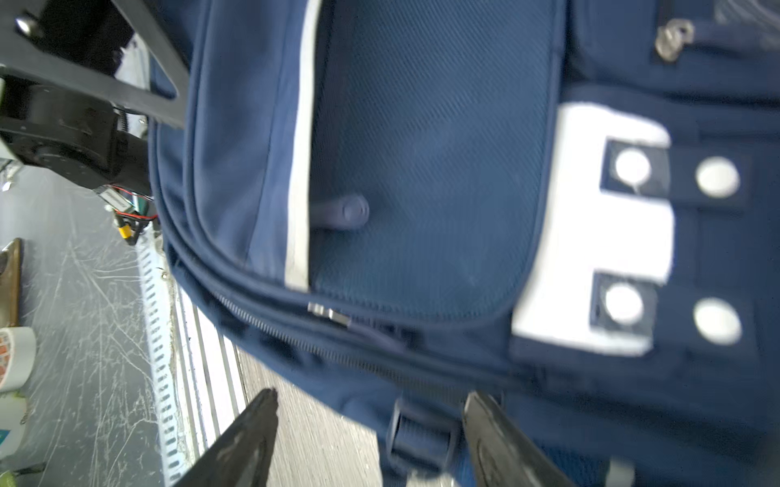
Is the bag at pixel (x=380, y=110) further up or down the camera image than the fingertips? The bag at pixel (x=380, y=110) is further up in the camera image.
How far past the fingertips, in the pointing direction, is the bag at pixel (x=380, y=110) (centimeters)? Something like 7.3 cm.
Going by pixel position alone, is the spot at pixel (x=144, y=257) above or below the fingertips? The spot at pixel (x=144, y=257) appears above the fingertips in the picture.
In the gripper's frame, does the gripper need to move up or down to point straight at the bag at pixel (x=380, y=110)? Move up.
